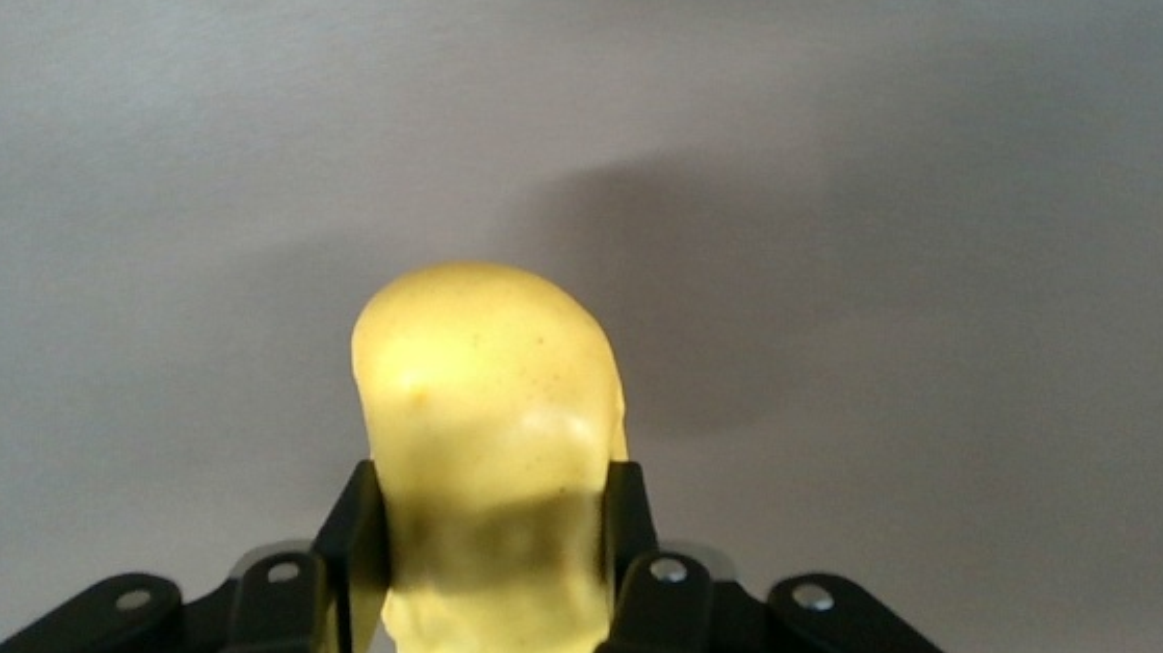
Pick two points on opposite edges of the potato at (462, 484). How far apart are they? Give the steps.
Actual span ≈ 4.1 cm
Opposite edges: (383, 494), (608, 466)
Span in pixels = √((608 − 383)² + (494 − 466)²) = 227 px
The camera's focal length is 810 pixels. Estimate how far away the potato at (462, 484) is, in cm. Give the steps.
Depth = focal length × actual span ÷ span in pixels = 810 × 4.1 ÷ 227 = 14.6 cm
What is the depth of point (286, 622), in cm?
10.3
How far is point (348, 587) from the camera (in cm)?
12.4
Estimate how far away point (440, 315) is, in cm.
14.6
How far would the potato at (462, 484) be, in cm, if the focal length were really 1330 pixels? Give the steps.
Depth = focal length × actual span ÷ span in pixels = 1330 × 4.1 ÷ 227 = 24.0 cm
